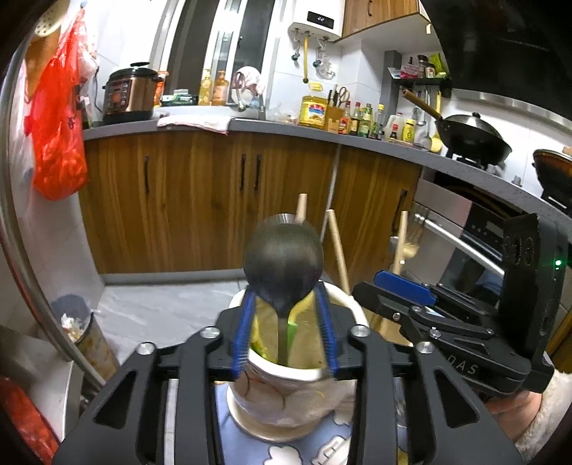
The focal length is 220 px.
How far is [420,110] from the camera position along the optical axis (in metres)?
0.97

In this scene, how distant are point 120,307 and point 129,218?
44.2 cm

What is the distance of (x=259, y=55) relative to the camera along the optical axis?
1.21 meters

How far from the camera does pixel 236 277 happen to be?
113.3cm

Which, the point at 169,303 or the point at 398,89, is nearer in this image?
the point at 169,303

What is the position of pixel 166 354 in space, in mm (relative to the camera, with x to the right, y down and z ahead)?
(-49, 48, 71)

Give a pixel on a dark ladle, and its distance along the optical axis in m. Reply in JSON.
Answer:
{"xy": [284, 264], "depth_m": 0.105}

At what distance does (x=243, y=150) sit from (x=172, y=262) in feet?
2.04

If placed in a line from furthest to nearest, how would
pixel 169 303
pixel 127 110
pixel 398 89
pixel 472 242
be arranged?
pixel 398 89 > pixel 169 303 > pixel 127 110 > pixel 472 242

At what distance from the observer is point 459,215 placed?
0.46 m

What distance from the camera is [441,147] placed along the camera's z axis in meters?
0.93

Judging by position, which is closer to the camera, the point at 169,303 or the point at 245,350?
the point at 245,350

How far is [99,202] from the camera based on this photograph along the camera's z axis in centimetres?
69.3

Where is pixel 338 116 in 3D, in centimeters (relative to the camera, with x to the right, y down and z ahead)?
(32.4, -75.3, 121.2)

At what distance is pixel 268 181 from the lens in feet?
3.09

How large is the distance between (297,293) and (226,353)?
1.84 inches

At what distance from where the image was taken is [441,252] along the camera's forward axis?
51.6 centimetres

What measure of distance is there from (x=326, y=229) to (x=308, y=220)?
4.45 inches
